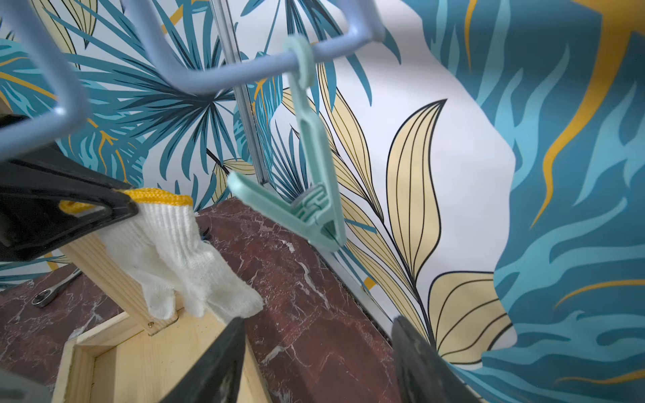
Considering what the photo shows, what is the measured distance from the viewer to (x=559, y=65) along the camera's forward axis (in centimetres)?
14.3

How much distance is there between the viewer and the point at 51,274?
0.54 m

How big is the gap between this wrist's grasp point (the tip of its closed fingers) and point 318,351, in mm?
324

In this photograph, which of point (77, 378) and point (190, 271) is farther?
point (77, 378)

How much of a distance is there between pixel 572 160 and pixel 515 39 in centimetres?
8.6

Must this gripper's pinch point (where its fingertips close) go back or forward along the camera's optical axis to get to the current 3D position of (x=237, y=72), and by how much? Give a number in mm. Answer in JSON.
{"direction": "back", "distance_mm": 29}

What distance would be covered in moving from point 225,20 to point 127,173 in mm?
445

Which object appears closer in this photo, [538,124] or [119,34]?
[538,124]

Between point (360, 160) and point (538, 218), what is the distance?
0.20m

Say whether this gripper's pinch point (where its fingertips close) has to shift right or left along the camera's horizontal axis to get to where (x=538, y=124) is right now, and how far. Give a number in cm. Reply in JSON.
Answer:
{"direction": "right", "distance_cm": 15.6}

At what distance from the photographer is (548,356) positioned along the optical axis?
20.7cm

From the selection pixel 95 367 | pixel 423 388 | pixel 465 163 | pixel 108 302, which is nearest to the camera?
pixel 423 388

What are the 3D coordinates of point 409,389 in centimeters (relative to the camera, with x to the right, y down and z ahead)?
(3.3, 6.4, 8.1)

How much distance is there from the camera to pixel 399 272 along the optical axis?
0.35 m

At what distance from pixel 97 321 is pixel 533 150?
27.18 inches

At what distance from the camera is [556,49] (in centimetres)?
14.1

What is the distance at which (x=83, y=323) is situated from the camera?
43.6 cm

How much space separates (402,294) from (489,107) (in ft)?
0.90

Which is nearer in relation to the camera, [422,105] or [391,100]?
[422,105]

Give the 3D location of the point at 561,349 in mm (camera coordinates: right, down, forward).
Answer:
(211, 122, 196)

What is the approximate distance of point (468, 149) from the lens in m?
0.20

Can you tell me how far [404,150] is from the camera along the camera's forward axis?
264 millimetres

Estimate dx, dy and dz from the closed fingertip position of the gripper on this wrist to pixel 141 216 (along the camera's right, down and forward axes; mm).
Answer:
(-121, -39, 61)

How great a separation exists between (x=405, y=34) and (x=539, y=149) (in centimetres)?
14.6

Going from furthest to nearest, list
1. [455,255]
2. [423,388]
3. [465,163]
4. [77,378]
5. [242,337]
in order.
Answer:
[77,378]
[455,255]
[465,163]
[242,337]
[423,388]

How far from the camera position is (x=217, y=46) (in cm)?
58.5

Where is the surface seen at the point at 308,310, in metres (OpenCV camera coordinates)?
(-0.015, 0.193, 0.420)
